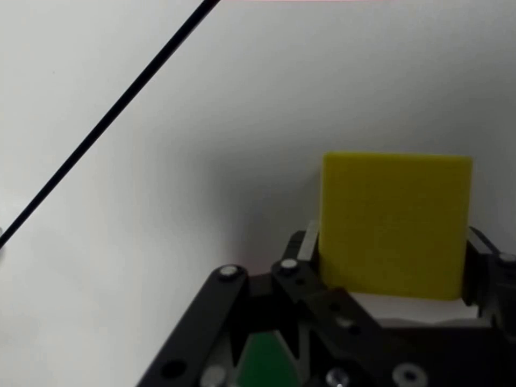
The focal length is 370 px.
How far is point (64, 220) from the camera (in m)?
0.284
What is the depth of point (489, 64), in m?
0.209
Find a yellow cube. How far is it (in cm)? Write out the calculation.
Pixel: (395, 226)
Endpoints: (320, 219), (468, 229)
Apparent span = sqrt((468 - 320)**2 + (229 - 219)**2) = 148 px
Physical span ~ 5.4 cm
Distance = focal length * physical span / apparent span = 370 * 5.4 / 148 = 13.5 cm
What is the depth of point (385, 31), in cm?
21.2
